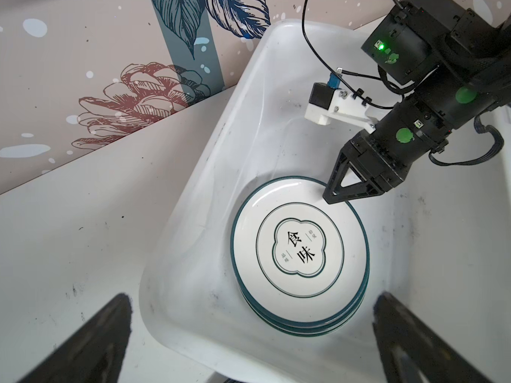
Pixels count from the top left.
Q: To look directly at the plastic bin near 465,228, should a person sharing the camera's viewpoint turn left or right?
1. right 2. left
A: 1. right
Q: Say the plastic bin near 465,228 is blown rightward. Does it drift toward the edge or the middle of the image?
1. the edge 2. the middle
A: 1. the edge
